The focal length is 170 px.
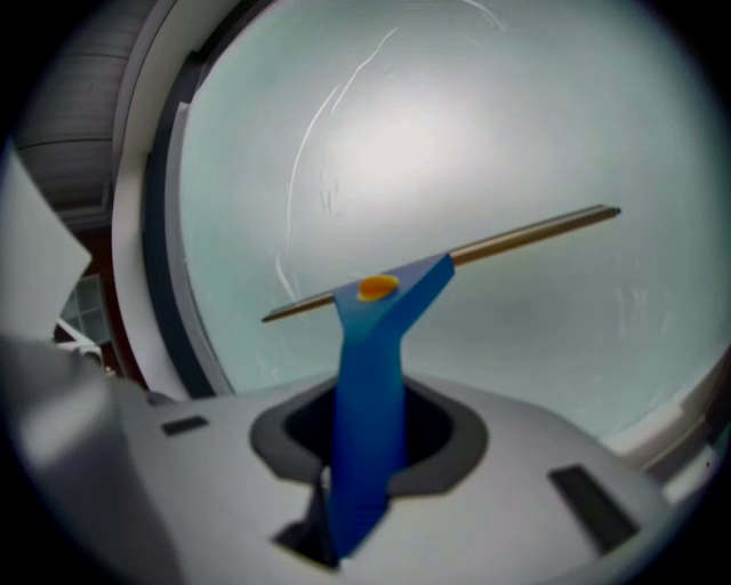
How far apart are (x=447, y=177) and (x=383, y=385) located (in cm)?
13.6

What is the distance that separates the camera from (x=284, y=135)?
0.146 metres

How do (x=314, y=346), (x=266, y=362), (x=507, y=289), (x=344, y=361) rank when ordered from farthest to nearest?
(x=266, y=362), (x=314, y=346), (x=507, y=289), (x=344, y=361)

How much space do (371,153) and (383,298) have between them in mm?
116

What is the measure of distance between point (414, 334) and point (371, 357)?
0.236ft

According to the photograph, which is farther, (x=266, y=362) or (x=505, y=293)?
(x=266, y=362)

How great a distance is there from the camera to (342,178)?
133 mm

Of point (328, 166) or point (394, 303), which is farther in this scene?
point (328, 166)

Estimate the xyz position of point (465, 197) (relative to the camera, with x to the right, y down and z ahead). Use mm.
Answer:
(68, -63, 102)

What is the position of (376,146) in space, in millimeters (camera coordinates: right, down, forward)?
(8, -114, 116)

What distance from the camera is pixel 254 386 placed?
0.318m

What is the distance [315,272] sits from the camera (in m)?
0.166

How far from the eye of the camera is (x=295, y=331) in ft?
0.658

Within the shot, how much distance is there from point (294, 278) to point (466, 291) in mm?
166

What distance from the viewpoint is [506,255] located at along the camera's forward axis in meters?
0.099

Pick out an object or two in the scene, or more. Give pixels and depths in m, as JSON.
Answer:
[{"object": "blue handle", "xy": [368, 423], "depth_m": 0.067}]

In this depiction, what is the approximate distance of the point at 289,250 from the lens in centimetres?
17.5

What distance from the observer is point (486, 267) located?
0.107 meters
